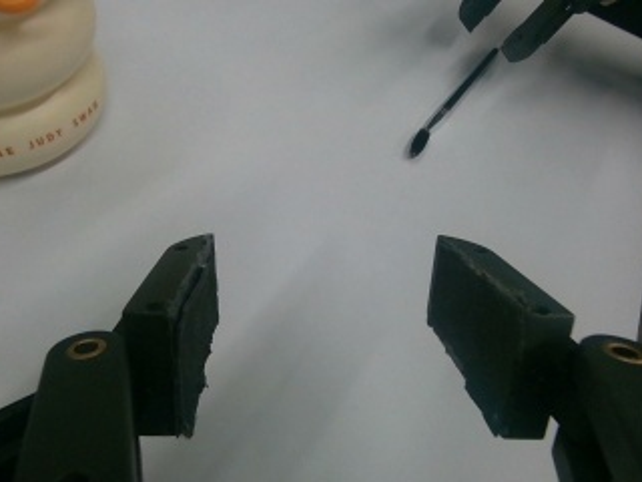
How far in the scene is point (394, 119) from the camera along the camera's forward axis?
275mm

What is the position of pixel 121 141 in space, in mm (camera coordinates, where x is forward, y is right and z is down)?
(205, -98, -49)

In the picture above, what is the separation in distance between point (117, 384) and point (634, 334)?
0.26 metres

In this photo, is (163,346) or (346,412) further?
(346,412)

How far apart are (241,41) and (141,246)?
16.7 centimetres

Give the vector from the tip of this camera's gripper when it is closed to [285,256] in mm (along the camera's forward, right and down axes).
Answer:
(83, -17, -1)

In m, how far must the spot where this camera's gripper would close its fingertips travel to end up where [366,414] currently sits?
0.08

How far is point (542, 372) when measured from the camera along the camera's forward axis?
7.4 cm

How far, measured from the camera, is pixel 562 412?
0.07m

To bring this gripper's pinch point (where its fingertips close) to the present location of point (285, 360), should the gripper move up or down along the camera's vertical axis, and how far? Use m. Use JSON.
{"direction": "down", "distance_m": 0.039}

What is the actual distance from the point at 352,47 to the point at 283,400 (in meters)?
0.25

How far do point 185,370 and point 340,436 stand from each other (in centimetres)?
10.3

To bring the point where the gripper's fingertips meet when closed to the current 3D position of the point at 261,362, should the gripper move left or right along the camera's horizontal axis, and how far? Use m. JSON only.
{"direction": "left", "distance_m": 0.024}

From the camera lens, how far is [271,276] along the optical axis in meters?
0.19

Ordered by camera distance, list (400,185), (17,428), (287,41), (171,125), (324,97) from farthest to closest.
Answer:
(287,41), (324,97), (400,185), (171,125), (17,428)

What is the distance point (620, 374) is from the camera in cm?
6.4

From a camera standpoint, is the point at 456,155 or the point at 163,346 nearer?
the point at 163,346

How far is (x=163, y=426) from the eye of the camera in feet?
0.24

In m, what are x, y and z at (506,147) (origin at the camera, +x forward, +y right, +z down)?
(0.292, 0.120, -0.061)

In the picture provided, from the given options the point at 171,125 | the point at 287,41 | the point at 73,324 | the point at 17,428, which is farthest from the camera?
the point at 287,41

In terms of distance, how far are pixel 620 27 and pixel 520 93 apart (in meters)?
0.22

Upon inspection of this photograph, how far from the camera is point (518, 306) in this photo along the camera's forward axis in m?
0.07

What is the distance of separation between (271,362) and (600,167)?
10.59 inches

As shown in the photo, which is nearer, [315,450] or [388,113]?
[315,450]

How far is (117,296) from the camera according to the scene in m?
0.16

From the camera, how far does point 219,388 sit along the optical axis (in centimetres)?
15.6

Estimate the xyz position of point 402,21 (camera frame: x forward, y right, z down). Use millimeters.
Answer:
(349, 64, -174)
